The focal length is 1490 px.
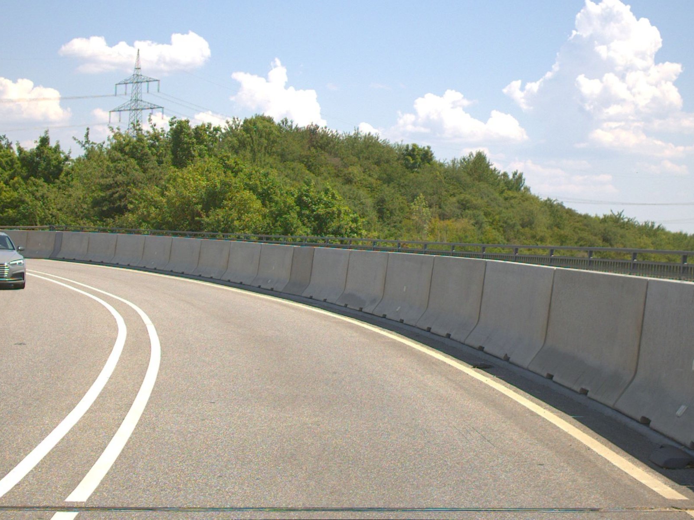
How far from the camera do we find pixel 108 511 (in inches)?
327

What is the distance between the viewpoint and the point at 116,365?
668 inches

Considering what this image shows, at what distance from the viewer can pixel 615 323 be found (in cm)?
1388

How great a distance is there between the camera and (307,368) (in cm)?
1706

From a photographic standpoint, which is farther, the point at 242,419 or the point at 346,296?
the point at 346,296

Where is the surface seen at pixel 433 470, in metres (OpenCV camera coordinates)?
(0.58, 1.40, 9.96)

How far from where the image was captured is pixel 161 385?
15022 mm

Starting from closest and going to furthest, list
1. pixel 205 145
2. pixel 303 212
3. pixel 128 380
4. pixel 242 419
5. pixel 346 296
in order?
pixel 242 419 → pixel 128 380 → pixel 346 296 → pixel 303 212 → pixel 205 145

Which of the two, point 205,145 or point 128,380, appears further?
point 205,145

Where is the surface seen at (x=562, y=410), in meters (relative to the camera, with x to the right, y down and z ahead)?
(1.96, 1.36, 13.55)

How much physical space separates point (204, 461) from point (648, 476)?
3012mm

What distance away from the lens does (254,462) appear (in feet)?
33.3

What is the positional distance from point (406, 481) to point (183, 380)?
6.39m

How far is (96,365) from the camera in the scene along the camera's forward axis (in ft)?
55.4

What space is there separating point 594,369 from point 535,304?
305 cm

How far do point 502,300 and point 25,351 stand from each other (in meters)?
6.09

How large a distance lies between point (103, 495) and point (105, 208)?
68.8m

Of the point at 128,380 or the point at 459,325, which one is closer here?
the point at 128,380

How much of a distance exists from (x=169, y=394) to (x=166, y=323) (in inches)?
418

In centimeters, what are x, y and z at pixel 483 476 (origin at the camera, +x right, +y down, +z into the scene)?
(90, 142, 978)

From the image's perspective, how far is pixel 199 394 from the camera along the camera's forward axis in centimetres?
1427

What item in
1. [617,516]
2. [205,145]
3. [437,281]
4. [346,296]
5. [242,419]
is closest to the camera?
[617,516]

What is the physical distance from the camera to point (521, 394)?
1472 cm
